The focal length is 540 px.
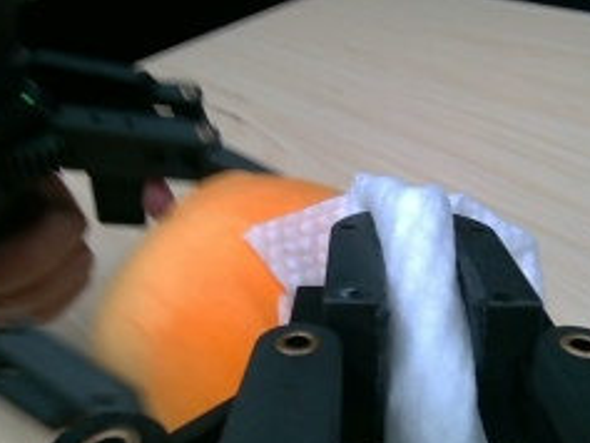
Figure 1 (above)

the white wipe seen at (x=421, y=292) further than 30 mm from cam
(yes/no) yes
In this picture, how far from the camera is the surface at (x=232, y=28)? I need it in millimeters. 625 mm
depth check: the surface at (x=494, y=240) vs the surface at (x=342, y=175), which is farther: the surface at (x=342, y=175)
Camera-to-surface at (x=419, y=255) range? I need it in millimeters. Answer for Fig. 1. 89 mm
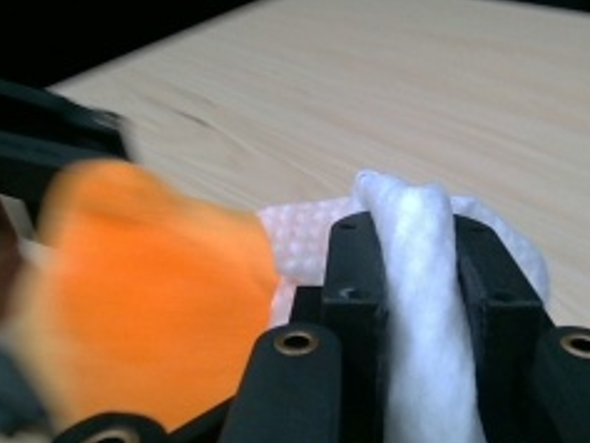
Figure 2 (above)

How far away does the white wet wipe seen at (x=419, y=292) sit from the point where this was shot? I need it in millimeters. 84 mm
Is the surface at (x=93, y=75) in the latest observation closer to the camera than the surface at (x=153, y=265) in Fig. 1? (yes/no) no
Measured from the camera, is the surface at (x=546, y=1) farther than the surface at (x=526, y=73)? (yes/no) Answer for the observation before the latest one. yes
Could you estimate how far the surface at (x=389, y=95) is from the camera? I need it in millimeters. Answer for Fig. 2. 421 mm
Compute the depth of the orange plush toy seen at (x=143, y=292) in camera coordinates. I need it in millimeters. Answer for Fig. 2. 126 mm
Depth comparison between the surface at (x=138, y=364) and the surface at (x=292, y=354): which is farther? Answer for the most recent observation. the surface at (x=138, y=364)
